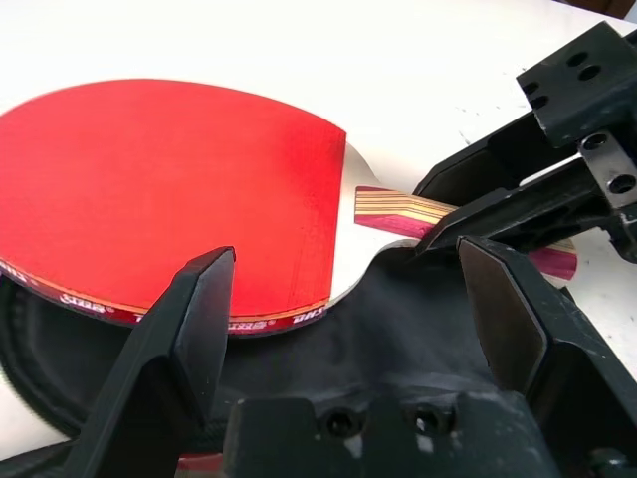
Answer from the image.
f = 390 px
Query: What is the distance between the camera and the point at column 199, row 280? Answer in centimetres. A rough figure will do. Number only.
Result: 10
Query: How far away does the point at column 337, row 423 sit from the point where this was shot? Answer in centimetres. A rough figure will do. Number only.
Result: 6
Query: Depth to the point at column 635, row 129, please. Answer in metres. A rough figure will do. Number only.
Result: 0.13
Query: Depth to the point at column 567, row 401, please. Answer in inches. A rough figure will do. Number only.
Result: 3
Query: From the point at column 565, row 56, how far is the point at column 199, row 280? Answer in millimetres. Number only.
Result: 155
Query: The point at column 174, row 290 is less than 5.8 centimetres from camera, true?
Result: Nope.
